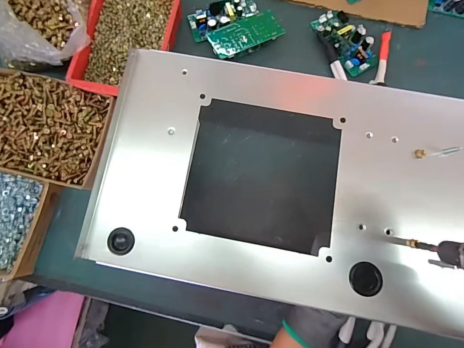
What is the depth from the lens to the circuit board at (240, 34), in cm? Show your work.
Edge pixels: (212, 49), (279, 22)
True size parallel to the image plane ≈ 11.7 cm
Size in pixels = √((279 − 212)² + (49 − 22)²) = 72 px
Focal length ≈ 300 px
Depth = focal length × true size / size in pixels = 300 × 11.7 / 72 = 48.8 cm
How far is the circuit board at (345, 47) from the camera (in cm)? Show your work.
Edge pixels: (327, 10), (370, 68)
True size parallel to the image plane ≈ 11.7 cm
Size in pixels = √((370 − 327)² + (68 − 10)²) = 72 px
Depth = focal length × true size / size in pixels = 300 × 11.7 / 72 = 48.8 cm
